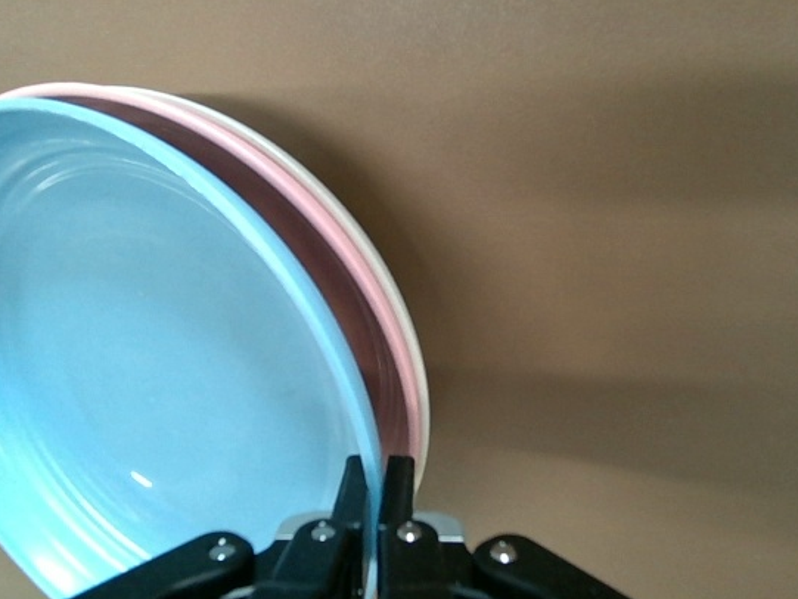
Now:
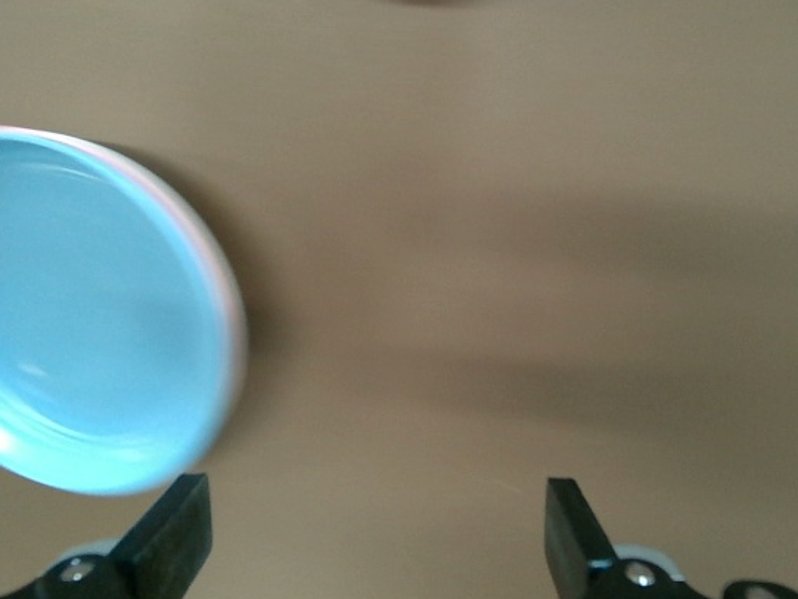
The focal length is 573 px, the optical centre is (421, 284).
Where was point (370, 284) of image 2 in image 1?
[656, 270]
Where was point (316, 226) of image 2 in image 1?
[547, 173]
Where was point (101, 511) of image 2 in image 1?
hidden
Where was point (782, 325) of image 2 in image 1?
out of view
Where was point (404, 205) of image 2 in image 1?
[732, 110]
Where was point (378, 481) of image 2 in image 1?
[665, 587]
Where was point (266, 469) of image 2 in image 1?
hidden
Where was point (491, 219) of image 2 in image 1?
out of view
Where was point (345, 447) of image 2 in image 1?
[608, 534]
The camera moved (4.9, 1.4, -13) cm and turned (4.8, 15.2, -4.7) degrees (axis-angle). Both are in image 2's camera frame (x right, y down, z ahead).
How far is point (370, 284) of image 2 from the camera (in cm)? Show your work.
Match in image 1: (656, 270)
Lens distortion: small
Without the rotation = (656, 270) rotated by (-4.8, -15.2, 4.7) degrees = (491, 330)
Disparity in x = 491 - 370 = 121 px
Pixels from centre = 491 - 421 = 70 px
Depth = (focal length * move right - pixels from centre * move ahead) / disparity = (573 * 4.9 - 70 * (-13)) / 121 = (2807.7 - (-910)) / 121 = 3717.7 / 121 = 30.7 cm
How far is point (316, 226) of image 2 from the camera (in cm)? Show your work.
Match in image 1: (547, 173)
Lens distortion: small
Without the rotation = (547, 173) rotated by (-4.8, -15.2, 4.7) degrees = (399, 229)
Disparity in x = 399 - 316 = 83 px
Pixels from centre = 399 - 421 = -22 px
Depth = (focal length * move right - pixels from centre * move ahead) / disparity = (573 * 4.9 - (-22) * (-13)) / 83 = (2807.7 - 286) / 83 = 2521.7 / 83 = 30.4 cm
